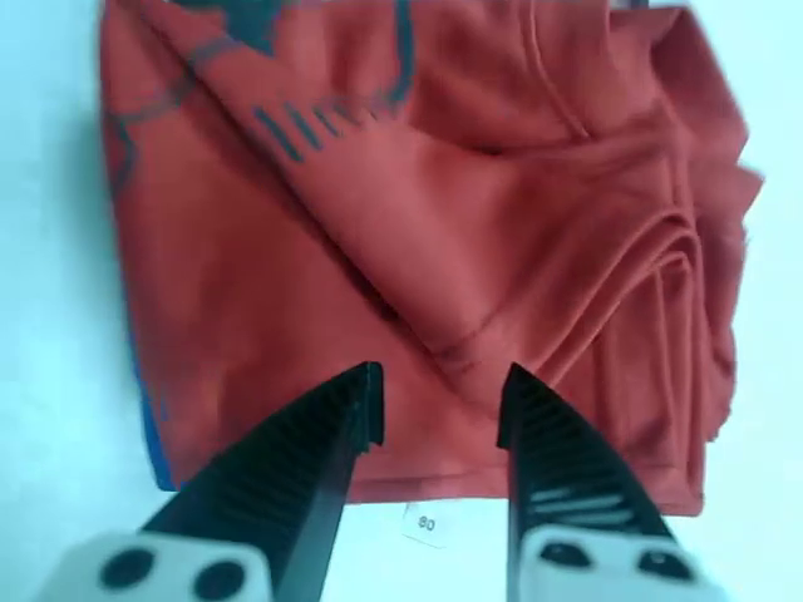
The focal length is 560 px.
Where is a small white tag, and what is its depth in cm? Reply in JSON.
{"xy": [428, 521], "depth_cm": 22.4}
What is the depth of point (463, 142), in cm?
20.4
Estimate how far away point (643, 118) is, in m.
0.209
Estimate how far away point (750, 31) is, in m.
0.235
